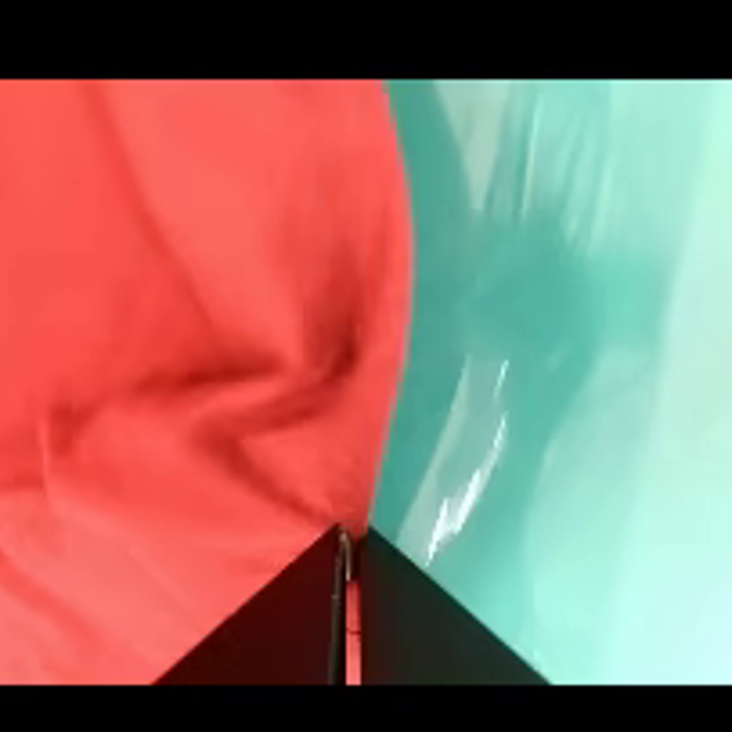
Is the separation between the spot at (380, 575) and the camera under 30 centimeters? Yes.
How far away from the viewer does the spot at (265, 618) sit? It's 12 centimeters away.
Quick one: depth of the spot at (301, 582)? The spot at (301, 582) sits about 14 centimeters away.
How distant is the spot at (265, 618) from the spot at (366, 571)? About 3 centimeters.
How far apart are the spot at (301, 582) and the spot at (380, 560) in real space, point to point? Just about 2 centimeters.
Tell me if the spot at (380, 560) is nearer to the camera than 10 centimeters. No.
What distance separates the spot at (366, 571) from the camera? Roughly 14 centimeters from the viewpoint.
